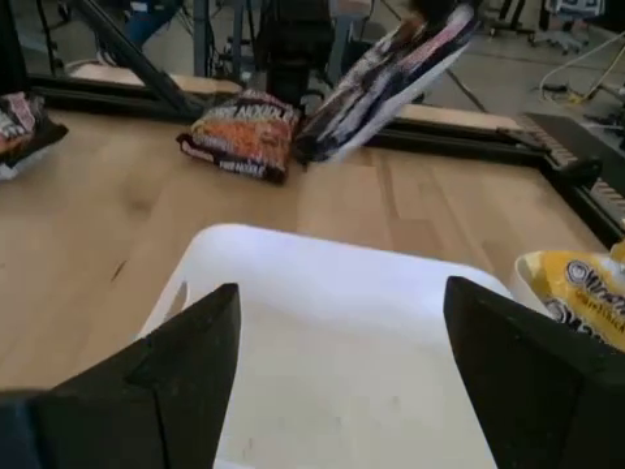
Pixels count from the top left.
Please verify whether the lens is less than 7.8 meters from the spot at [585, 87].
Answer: Yep.
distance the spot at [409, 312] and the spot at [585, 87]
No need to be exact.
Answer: About 4.36 meters.
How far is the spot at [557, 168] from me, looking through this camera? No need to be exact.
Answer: I'd say 0.56 meters.
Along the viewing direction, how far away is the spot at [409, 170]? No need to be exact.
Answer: The camera is 0.54 meters from the spot at [409, 170].
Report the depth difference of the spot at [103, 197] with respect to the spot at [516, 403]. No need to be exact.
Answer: By about 0.33 meters.
